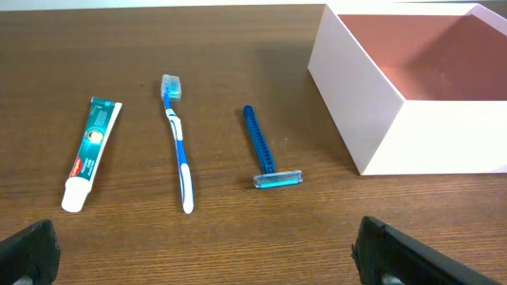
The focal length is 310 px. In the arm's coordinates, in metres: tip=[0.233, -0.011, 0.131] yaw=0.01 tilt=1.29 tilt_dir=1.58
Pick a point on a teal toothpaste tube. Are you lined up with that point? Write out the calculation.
Teal toothpaste tube: pixel (104, 107)
Spot straight below the gripper: below the picture
Error right in the picture ~ -0.114 m
Error up in the picture ~ 0.215 m
Picture right, in the arm's axes = (cos(yaw), sin(yaw)) = (cos(0.01), sin(0.01)) = (1.000, 0.010)
Picture up, in the arm's axes = (-sin(yaw), cos(yaw)) = (-0.010, 1.000)
Move = error right * picture right + error up * picture up = -0.114 * (1.000, 0.010) + 0.215 * (-0.010, 1.000) = (-0.116, 0.214) m
Target = tip + move = (0.233, -0.011) + (-0.116, 0.214) = (0.117, 0.203) m
Distance to move = sqrt((-0.116)**2 + 0.214**2) = 0.243 m
Lined up (within 0.02 m)? 0.243 >= 0.02, so no
